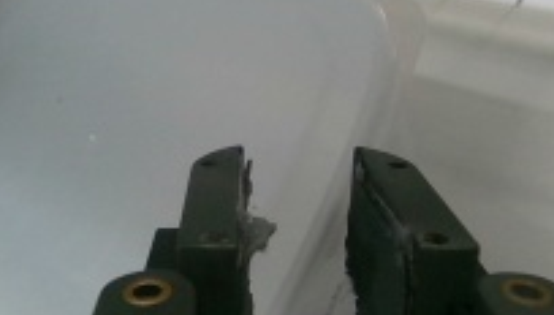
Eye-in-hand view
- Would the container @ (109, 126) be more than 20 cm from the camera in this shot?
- no
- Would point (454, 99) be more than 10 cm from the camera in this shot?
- yes
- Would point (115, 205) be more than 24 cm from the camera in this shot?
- no
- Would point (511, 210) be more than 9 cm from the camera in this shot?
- yes
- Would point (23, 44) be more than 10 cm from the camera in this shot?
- yes
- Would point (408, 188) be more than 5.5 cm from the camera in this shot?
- yes
